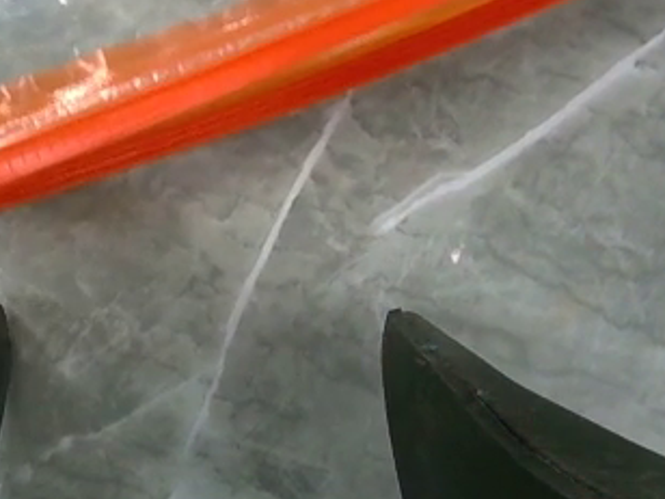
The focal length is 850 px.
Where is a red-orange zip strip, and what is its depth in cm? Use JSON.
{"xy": [163, 83], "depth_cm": 14.8}
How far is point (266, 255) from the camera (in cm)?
15.7
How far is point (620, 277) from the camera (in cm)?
15.9
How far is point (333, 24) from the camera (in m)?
0.145
